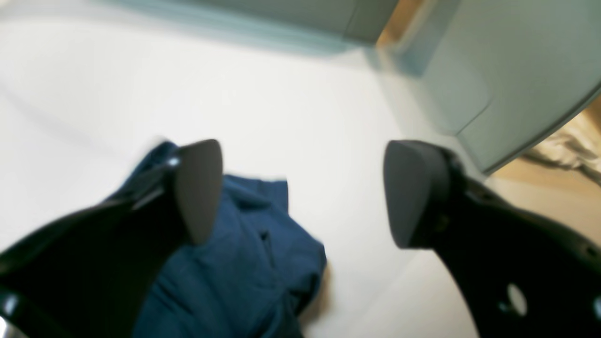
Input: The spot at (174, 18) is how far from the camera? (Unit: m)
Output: 0.50 m
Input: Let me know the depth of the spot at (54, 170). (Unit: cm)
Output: 26 cm
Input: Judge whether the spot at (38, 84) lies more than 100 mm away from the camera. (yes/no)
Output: yes
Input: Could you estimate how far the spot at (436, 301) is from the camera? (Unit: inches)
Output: 11 in
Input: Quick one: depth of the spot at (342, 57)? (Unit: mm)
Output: 569 mm
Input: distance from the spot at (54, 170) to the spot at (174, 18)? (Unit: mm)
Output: 386 mm
